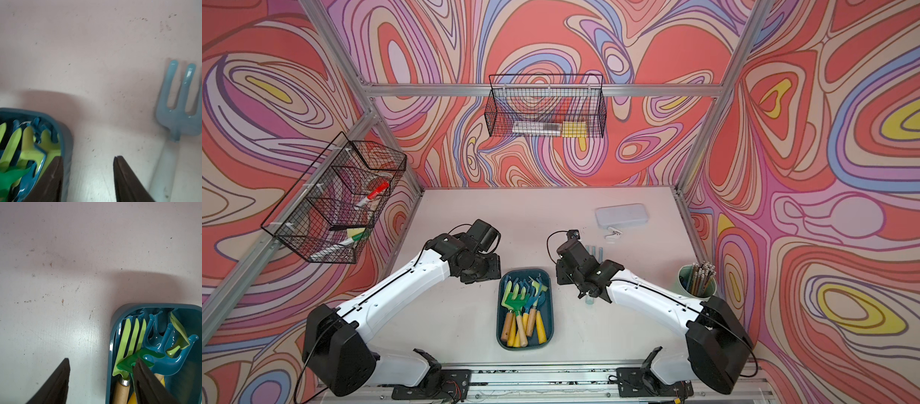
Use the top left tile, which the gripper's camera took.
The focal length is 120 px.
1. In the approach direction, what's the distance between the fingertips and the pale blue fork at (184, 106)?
roughly 9.9 cm
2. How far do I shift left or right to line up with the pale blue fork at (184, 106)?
right: 14.4 cm
